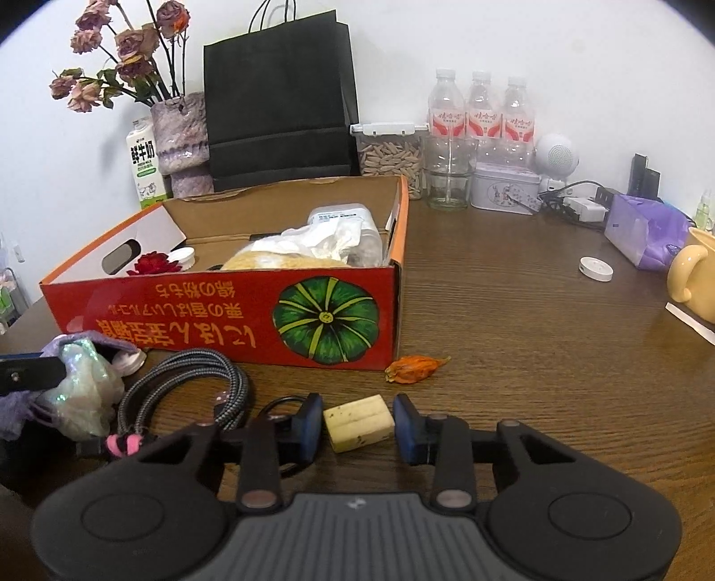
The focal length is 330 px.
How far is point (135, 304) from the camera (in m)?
0.19
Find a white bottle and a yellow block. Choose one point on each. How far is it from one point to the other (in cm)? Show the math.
White bottle: pixel (445, 101), depth: about 44.2 cm
Yellow block: pixel (356, 424), depth: about 15.0 cm
Difference in the image plane: about 43.3 cm
Depth difference = 44.2 - 15.0 = 29.2 cm
Straight-line distance = sqrt(difference in the image plane^2 + depth difference^2) = sqrt(43.3^2 + 29.2^2) = 52.2 cm
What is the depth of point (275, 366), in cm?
20.9
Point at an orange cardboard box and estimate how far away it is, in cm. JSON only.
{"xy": [306, 317], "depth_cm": 18.0}
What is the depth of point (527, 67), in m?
0.40
